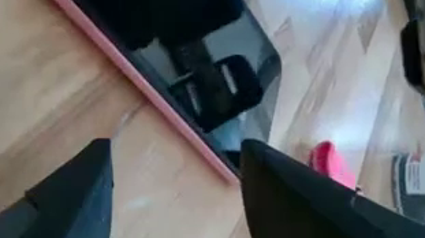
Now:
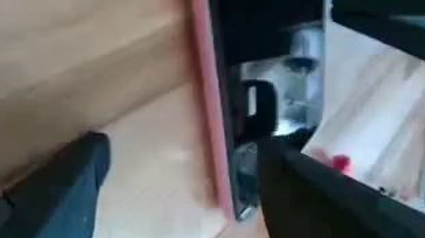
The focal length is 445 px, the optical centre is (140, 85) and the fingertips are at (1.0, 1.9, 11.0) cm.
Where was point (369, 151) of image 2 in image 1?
[357, 129]
